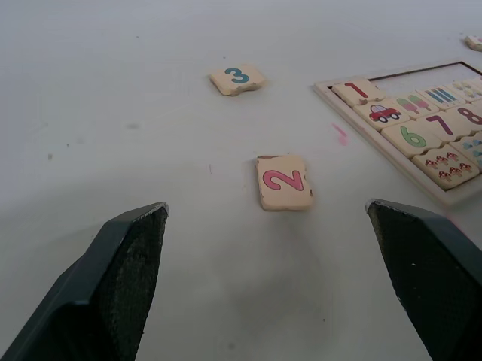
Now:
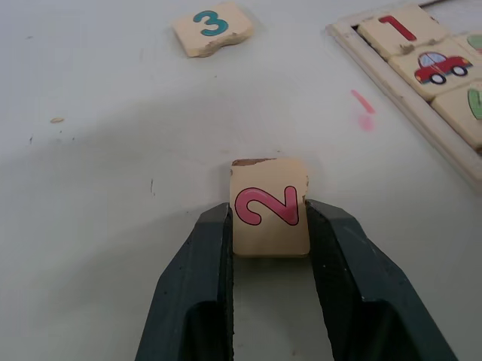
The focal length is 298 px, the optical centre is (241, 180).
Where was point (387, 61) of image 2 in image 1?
[352, 107]
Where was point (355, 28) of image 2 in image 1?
[330, 88]
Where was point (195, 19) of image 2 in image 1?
[226, 72]
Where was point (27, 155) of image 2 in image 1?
[115, 144]
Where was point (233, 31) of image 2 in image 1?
[253, 82]
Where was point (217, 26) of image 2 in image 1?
[241, 78]
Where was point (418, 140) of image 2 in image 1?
[374, 152]
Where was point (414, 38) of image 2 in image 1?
[367, 96]
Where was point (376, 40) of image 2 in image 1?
[344, 95]
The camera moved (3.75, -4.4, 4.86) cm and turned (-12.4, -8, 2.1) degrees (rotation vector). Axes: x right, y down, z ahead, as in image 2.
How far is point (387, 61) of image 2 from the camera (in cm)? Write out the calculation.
Match in image 1: (352, 107)
Lens distortion: small
Without the rotation = (352, 107) rotated by (12.4, 8, -2.1) degrees = (410, 20)
Parallax in y = 20 - 61 = -41 px
Pixels from centre = 20 - 180 = -160 px
Depth = (focal length * move down - pixels from centre * move ahead) / parallax = (298 * (-4.4) - (-160) * 4.86) / (-41) = (-1311.2 - (-777.6)) / (-41) = -533.6 / (-41) = 13.0 cm
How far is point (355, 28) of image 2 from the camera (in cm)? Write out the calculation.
Match in image 1: (330, 88)
Lens distortion: small
Without the rotation = (330, 88) rotated by (12.4, 8, -2.1) degrees = (385, -2)
Parallax in x = 385 - 355 = 30 px
Pixels from centre = 385 - 241 = 144 px
Depth = (focal length * move right - pixels from centre * move ahead) / parallax = (298 * 3.75 - 144 * 4.86) / 30 = (1117.5 - 699.84) / 30 = 417.66 / 30 = 13.9 cm
